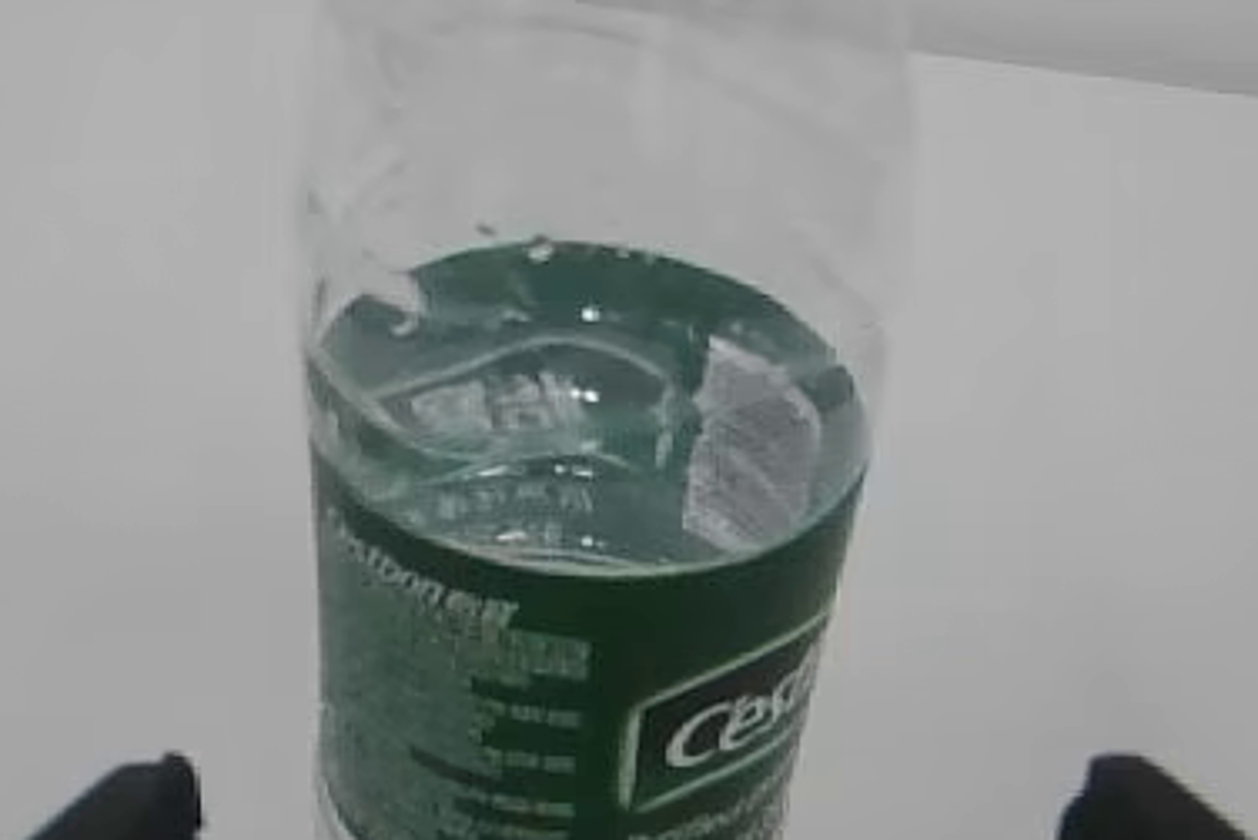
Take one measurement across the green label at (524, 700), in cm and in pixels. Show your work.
True size ≈ 5.2 cm
Endpoints: (325, 688), (803, 717)
Size in pixels = √((803 − 325)² + (717 − 688)²) = 479 px
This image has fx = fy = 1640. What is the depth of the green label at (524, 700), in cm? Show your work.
Distance = focal length × true size / size in pixels = 1640 × 5.2 / 479 = 17.8 cm
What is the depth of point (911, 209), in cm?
37.7
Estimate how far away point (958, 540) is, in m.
0.287
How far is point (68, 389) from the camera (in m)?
0.300
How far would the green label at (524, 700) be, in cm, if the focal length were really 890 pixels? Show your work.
Distance = focal length × true size / size in pixels = 890 × 5.2 / 479 = 9.7 cm
